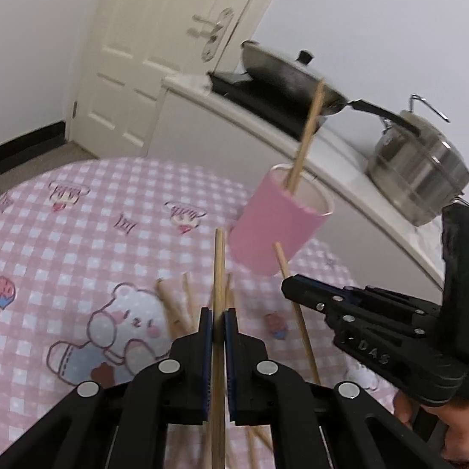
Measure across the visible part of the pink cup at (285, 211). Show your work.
Real span ≈ 12.8 cm
Edges: (247, 267), (308, 179)
Span in pixels = √((308 - 247)² + (267 - 179)²) = 107 px
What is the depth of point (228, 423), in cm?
18.7
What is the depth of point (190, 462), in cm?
15.4
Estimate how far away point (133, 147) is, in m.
1.272
